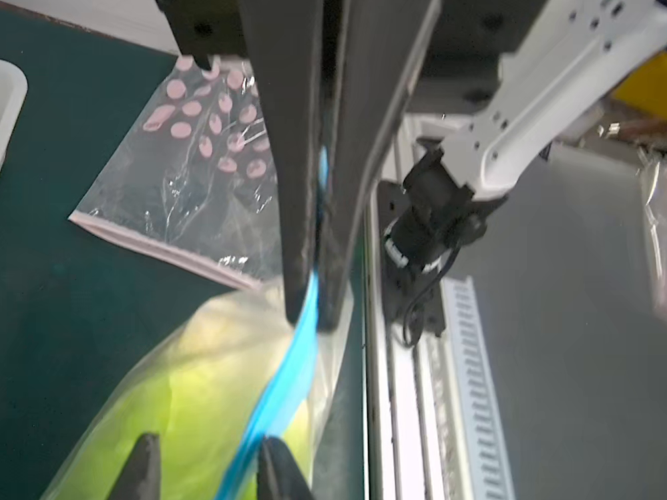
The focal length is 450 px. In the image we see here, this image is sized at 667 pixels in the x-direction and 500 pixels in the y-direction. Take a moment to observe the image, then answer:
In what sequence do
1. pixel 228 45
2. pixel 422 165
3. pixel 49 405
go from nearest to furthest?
pixel 228 45
pixel 49 405
pixel 422 165

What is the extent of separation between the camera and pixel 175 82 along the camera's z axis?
0.59 m

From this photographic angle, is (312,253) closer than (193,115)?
Yes

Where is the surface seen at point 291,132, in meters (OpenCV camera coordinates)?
(-0.009, -0.024, 0.097)

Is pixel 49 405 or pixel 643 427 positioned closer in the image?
pixel 49 405

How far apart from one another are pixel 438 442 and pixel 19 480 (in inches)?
15.33

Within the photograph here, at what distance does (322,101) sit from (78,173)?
483 millimetres

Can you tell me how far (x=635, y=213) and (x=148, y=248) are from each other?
0.75 meters

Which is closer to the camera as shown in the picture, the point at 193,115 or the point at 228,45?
the point at 228,45

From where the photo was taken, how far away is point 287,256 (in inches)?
3.96

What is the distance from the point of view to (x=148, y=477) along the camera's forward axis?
78mm

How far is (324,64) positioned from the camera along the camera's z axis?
10.6 centimetres

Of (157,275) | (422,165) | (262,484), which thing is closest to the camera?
(262,484)

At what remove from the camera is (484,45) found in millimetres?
135

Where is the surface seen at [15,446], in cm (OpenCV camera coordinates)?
(-26.3, 15.7, 33.6)

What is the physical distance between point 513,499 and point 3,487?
18.12 inches

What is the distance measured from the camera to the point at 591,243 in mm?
757

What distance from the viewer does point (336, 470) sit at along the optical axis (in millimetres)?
449

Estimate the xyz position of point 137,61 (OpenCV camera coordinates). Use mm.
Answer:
(-287, -262, 602)

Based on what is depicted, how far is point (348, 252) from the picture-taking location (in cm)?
10.0

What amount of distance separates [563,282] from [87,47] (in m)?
0.73

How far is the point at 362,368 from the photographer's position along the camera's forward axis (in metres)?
0.52

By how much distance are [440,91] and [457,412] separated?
0.44 m
